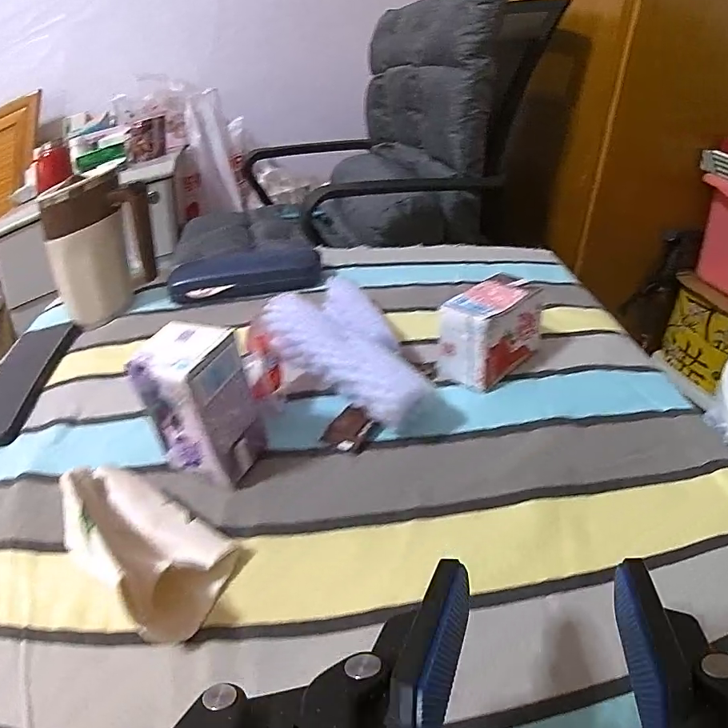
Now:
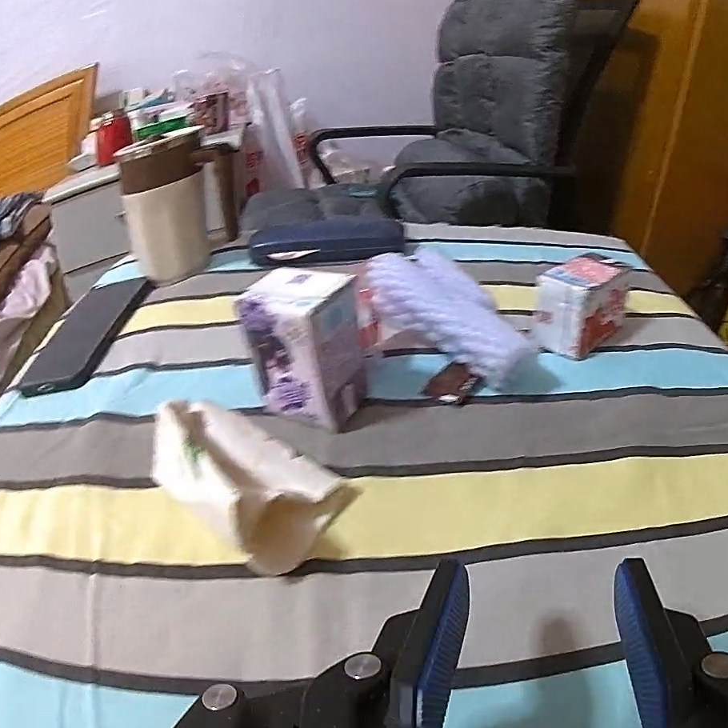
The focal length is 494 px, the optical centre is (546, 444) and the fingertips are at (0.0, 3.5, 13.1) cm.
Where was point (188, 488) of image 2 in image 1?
[86, 562]
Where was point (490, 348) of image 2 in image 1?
[380, 392]
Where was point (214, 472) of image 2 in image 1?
[103, 548]
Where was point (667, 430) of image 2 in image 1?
[577, 466]
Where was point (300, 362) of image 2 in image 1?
[189, 423]
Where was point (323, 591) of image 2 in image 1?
[218, 659]
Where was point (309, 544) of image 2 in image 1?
[205, 610]
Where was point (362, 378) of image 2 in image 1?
[259, 429]
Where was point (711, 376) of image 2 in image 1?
[631, 399]
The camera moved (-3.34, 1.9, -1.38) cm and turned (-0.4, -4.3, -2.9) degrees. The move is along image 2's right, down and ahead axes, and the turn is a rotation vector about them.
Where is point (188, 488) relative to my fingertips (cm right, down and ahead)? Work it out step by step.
In image 1: (86, 562)
Lens distortion: too large to triangulate
Depth by eye ≈ 15.0 cm
Right of the camera ≈ -13.5 cm
Down from the camera ≈ 1.7 cm
Offset = (right, down, depth) − fingertips = (-13.5, 1.7, 15.0) − (0.0, 3.5, 13.1) = (-13.5, -1.8, 1.9) cm
Would the fingertips close on that exact spot? no
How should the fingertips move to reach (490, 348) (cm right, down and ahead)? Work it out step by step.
In image 1: (380, 392)
Lens distortion: too large to triangulate
Depth by eye ≈ 25.0 cm
Right of the camera ≈ -2.9 cm
Down from the camera ≈ -5.0 cm
Offset = (right, down, depth) − fingertips = (-2.9, -5.0, 25.0) − (0.0, 3.5, 13.1) = (-2.9, -8.5, 11.9) cm
Would the fingertips close on that exact spot? no
